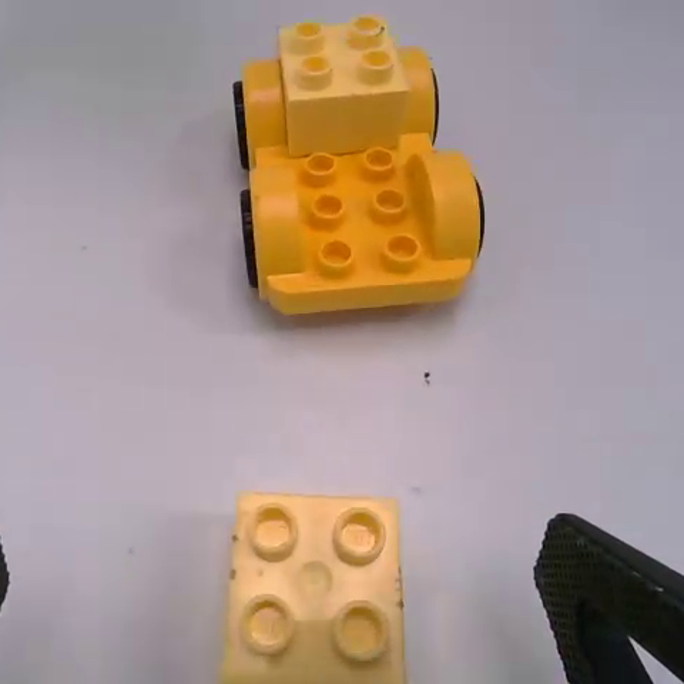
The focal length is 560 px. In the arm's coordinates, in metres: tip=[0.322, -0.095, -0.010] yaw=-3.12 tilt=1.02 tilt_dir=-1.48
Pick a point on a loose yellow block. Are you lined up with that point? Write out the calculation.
Loose yellow block: pixel (314, 606)
Spot straight below the gripper: (278, 559)
Offset right in the picture ≈ 0.006 m
Offset up in the picture ≈ -0.008 m
Picture right, in the arm's axes = (cos(yaw), sin(yaw)) = (cos(-3.12), sin(-3.12)) = (-1.000, -0.022)
Picture up, in the arm's axes = (-sin(yaw), cos(yaw)) = (0.022, -1.000)
Move = offset right × picture right + offset up × picture up = 0.006 × (-1.000, -0.022) + (-0.008) × (0.022, -1.000) = (-0.006, 0.008) m
Target = tip + move = (0.322, -0.095) + (-0.006, 0.008) = (0.316, -0.087) m
Distance to move = √((-0.006)² + 0.008²) = 0.010 m
Lined up (within 0.02 m)? 0.010 < 0.02, so yes
